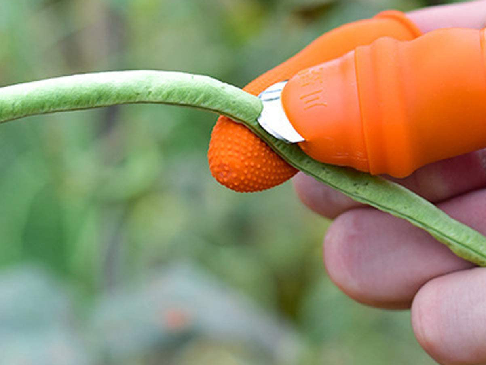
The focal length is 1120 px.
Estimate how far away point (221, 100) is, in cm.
21.4
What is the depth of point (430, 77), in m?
0.217
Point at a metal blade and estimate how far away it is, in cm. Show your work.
Position in the image: (276, 115)
Edges: (267, 88), (289, 142)
Size in the image = √((289 - 267)² + (142 - 88)²) = 58 px
Actual size ≈ 1.1 cm
Depth = focal length × actual size / size in the image = 1120 × 1.1 / 58 = 21.2 cm
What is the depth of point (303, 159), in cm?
22.8
